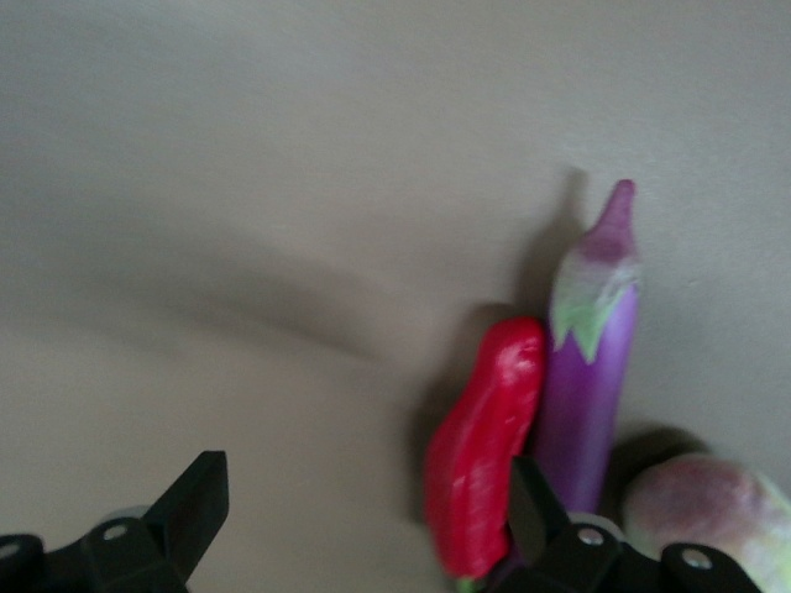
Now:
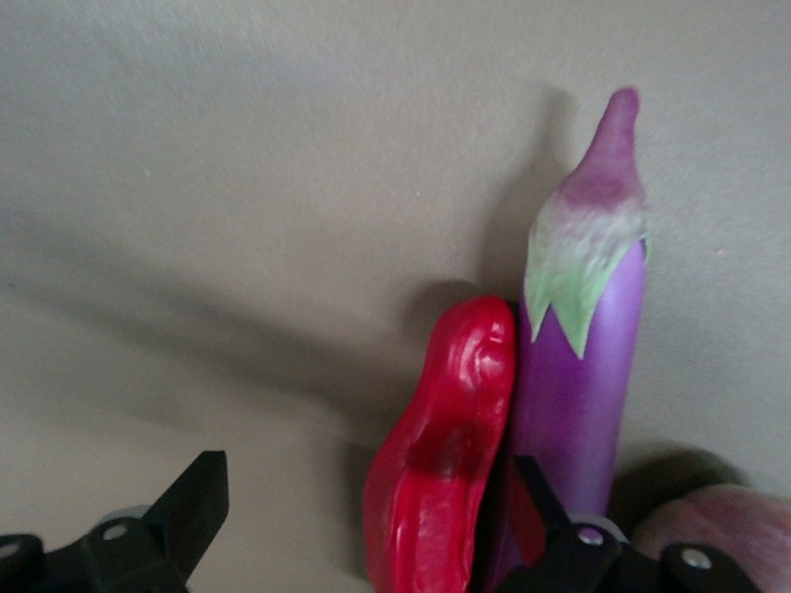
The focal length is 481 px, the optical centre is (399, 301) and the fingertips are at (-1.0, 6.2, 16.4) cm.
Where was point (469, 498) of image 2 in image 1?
[508, 459]
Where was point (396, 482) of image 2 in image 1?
[453, 449]
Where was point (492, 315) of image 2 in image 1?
[527, 331]
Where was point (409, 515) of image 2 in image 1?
[464, 473]
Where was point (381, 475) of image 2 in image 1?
[441, 444]
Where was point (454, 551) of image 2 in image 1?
[497, 496]
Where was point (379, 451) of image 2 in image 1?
[440, 426]
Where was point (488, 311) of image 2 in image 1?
[524, 328]
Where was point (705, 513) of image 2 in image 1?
[676, 473]
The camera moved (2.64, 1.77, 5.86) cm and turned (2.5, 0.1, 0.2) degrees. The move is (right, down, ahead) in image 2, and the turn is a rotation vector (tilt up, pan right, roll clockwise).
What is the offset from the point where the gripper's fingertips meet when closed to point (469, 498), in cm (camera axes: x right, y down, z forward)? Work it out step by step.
Same point in image 1: (508, 459)
Lens distortion: small
Corrected for the turn = (508, 459) rotated by (-2.5, -0.1, -0.2) degrees = (509, 482)
Shift in x = 509 − 469 = 40 px
Pixels from centre = 509 − 399 = 110 px
Depth = (focal length × move right − pixels from centre × move ahead) / shift = (481 × 2.64 − 110 × 5.86) / 40 = (1269.84 − 644.6) / 40 = 625.24 / 40 = 15.6 cm
Right of the camera = (x − centre x) × depth / focal length = (469 − 399) × 15.6 / 481 = 2.3 cm
Down from the camera = (y − centre y) × depth / focal length = (498 − 301) × 15.6 / 481 = 6.4 cm
From the fingertips = (right, down, depth) − fingertips = (2.3, 6.4, 15.6) − (-1.0, 6.2, 16.4) = (3.3, 0.2, -0.8) cm
Between the fingers? maybe
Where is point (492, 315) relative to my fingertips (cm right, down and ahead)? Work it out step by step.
Same point in image 1: (527, 331)
Lens distortion: small
Corrected for the turn = (527, 331) rotated by (-2.5, -0.1, -0.2) degrees = (527, 352)
Shift in y = 352 − 315 = 37 px
Pixels from centre = 352 − 301 = 51 px
Depth = (focal length × move down − pixels from centre × move ahead) / shift = (481 × 1.77 − 51 × 5.86) / 37 = (851.37 − 298.86) / 37 = 552.51 / 37 = 14.9 cm
Right of the camera = (x − centre x) × depth / focal length = (492 − 399) × 14.9 / 481 = 2.9 cm
Down from the camera = (y − centre y) × depth / focal length = (315 − 301) × 14.9 / 481 = 0.4 cm
From the fingertips = (right, down, depth) − fingertips = (2.9, 0.4, 14.9) − (-1.0, 6.2, 16.4) = (3.9, -5.8, -1.5) cm
Between the fingers? no
